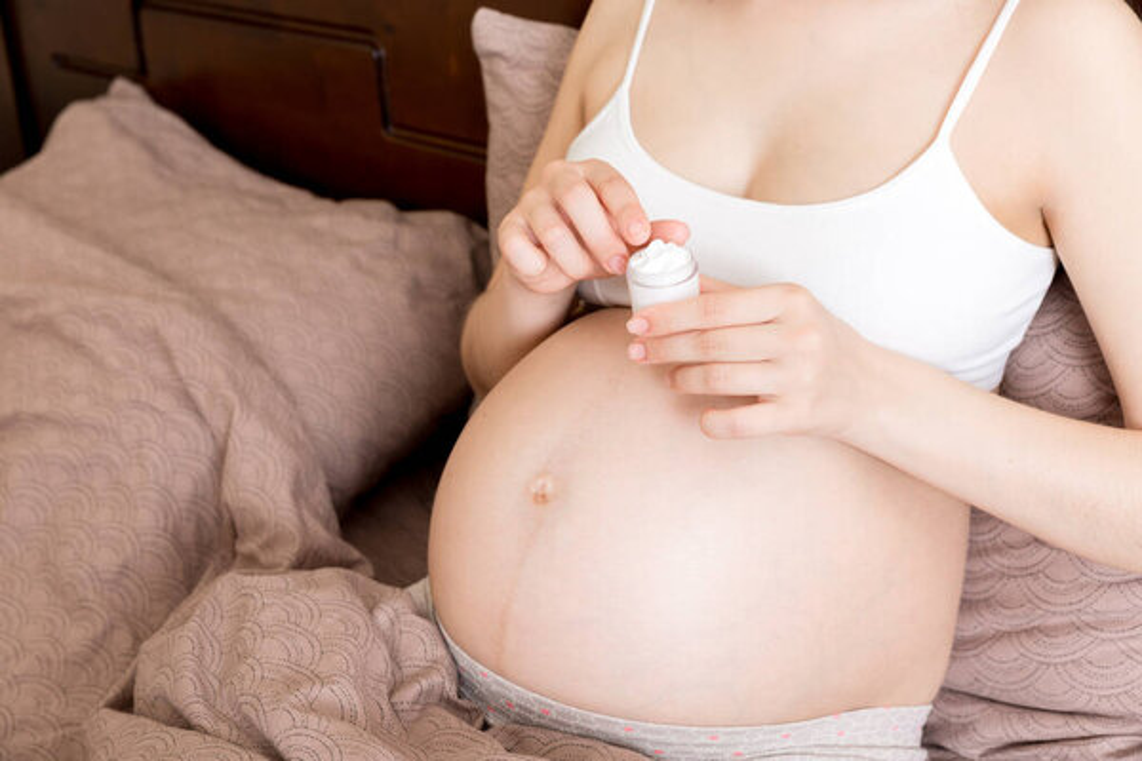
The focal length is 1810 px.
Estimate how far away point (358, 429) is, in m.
1.30
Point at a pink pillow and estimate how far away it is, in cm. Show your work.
Pixel: (276, 273)
Edge pixels: (56, 124), (463, 398)
Apparent size = √((463 − 56)² + (398 − 124)²) = 491 px
Real size ≈ 38.0 cm
Depth = focal length × real size / apparent size = 1810 × 38.0 / 491 = 140.1 cm
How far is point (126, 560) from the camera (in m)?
1.19
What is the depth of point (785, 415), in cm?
90.9
